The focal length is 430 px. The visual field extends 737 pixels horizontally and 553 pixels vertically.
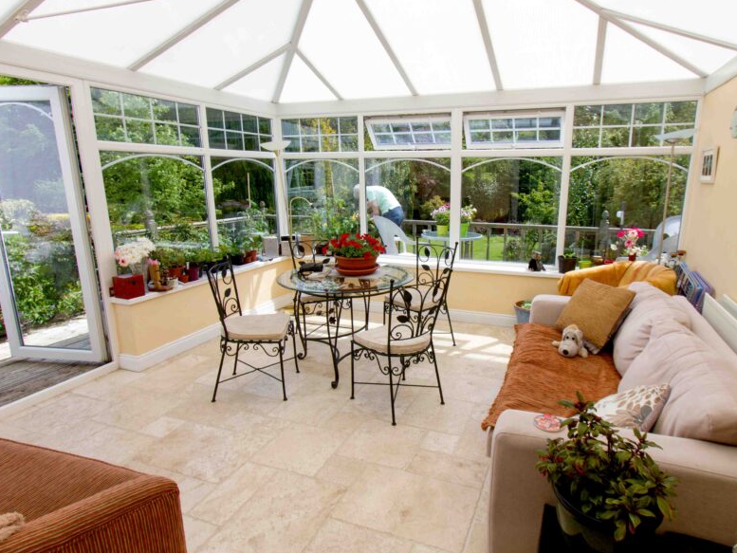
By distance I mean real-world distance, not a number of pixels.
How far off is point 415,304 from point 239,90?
2.91m

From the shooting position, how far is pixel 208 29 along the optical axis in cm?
344

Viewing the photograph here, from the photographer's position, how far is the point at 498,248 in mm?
4647

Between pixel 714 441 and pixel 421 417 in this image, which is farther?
pixel 421 417

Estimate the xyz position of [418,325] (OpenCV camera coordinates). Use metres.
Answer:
(0.37, 0.35, 3.09)

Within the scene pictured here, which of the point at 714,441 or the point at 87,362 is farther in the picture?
the point at 87,362

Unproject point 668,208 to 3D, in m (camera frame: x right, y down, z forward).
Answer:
(2.77, -0.63, 3.71)

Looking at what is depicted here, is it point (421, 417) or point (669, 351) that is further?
point (421, 417)

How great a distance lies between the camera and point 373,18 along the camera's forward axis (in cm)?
338

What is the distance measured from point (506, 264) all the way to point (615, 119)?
1.77 m

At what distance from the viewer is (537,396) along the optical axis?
221 cm

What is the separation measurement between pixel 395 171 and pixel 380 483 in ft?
11.5

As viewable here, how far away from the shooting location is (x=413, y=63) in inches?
154

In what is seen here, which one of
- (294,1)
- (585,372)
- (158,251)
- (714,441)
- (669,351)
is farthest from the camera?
(158,251)

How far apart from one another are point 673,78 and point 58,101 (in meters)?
4.88

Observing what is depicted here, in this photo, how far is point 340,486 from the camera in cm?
232

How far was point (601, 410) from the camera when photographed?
1.80 metres

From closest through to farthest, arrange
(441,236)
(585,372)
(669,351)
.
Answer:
(669,351) < (585,372) < (441,236)

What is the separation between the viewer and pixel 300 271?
3667mm

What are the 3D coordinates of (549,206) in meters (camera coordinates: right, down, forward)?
(1.88, -0.72, 4.28)

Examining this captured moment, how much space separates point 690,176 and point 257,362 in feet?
13.6

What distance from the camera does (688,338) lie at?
200 cm

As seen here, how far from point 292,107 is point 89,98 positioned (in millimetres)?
2155
